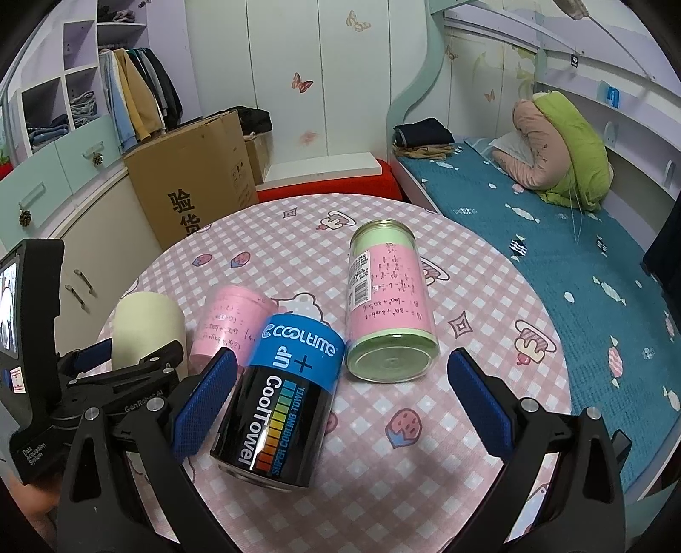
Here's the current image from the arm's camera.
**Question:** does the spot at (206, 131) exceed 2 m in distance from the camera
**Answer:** No

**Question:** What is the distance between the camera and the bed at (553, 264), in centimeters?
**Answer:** 66.0

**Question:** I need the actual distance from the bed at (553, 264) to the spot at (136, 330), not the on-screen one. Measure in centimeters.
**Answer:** 101.2

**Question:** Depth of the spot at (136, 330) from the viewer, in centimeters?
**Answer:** 16.3

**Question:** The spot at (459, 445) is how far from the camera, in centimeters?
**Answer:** 15.2

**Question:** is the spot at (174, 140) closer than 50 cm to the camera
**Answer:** No

